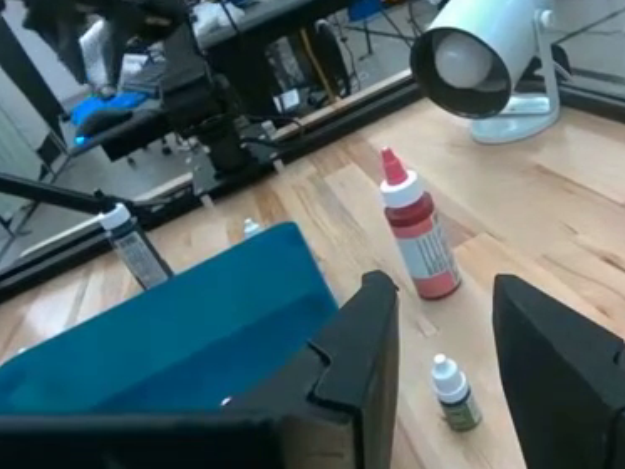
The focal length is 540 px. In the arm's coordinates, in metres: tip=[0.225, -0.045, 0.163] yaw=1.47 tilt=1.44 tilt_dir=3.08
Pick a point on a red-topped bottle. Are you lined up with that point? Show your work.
Red-topped bottle: pixel (418, 238)
Spot straight below the gripper: below the image
Gap right in the image ≈ -0.035 m
Gap up in the image ≈ 0.233 m
Image right, in the arm's axes = (cos(yaw), sin(yaw)) = (cos(1.47), sin(1.47)) = (0.101, 0.995)
Image up, in the arm's axes = (-sin(yaw), cos(yaw)) = (-0.995, 0.101)
Move = gap right × image right + gap up × image up = -0.035 × (0.101, 0.995) + 0.233 × (-0.995, 0.101) = (-0.235, -0.011) m
Target = tip + move = (0.225, -0.045) + (-0.235, -0.011) = (-0.010, -0.056) m
Length of the move = √((-0.235)² + (-0.011)²) = 0.235 m
Lined up (within 0.02 m)? 0.235 ≥ 0.02, so no
